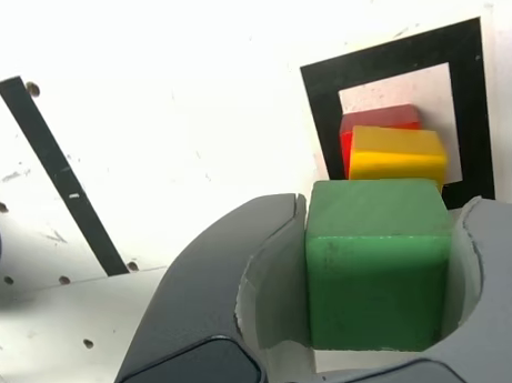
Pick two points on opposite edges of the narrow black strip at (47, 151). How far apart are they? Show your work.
Real span: about 14.8 cm
Endpoints: (6, 80), (118, 273)
Span in pixels = sqrt((118 - 6)^2 + (273 - 80)^2) = 223 px
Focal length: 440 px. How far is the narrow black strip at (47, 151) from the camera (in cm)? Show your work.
Distance = focal length * real span / span in pixels = 440 * 14.8 / 223 = 29.2 cm
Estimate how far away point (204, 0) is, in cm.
23.4
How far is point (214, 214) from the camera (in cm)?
29.8
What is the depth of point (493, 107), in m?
0.24
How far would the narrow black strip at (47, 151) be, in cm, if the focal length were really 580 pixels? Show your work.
Distance = focal length * real span / span in pixels = 580 * 14.8 / 223 = 38.5 cm
